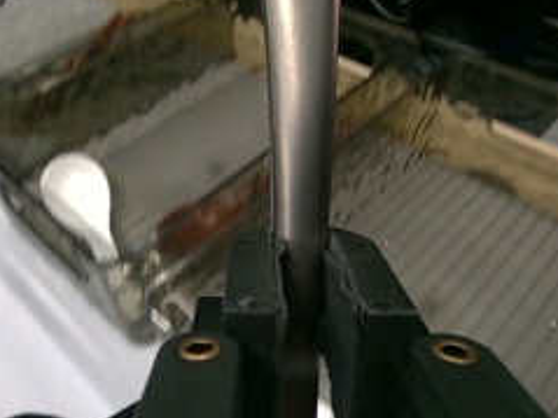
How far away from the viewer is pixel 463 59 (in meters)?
0.338

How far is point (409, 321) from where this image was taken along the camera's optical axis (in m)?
0.073

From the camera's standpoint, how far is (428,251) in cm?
31.9

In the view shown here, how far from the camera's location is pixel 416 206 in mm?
345

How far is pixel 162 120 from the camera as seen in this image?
0.412 meters

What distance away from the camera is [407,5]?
1781mm

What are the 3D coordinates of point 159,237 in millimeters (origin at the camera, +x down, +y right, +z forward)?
(13, -55, 230)

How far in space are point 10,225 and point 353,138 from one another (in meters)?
0.235

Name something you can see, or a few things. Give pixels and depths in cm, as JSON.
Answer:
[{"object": "white spoon", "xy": [80, 197], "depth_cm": 33.0}, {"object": "smooth silvery metal handle", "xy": [302, 101], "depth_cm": 8.6}]

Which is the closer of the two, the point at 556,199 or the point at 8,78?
the point at 556,199

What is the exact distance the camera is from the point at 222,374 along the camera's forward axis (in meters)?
0.063

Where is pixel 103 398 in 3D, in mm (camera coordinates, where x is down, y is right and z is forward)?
(98, -90, 252)

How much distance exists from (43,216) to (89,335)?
0.253 ft

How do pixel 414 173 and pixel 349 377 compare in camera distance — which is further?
pixel 414 173

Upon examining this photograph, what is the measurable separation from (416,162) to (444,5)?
5.068 feet

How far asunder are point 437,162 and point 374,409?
1.060 feet

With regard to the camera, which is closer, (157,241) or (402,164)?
(157,241)

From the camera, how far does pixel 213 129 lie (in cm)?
40.3
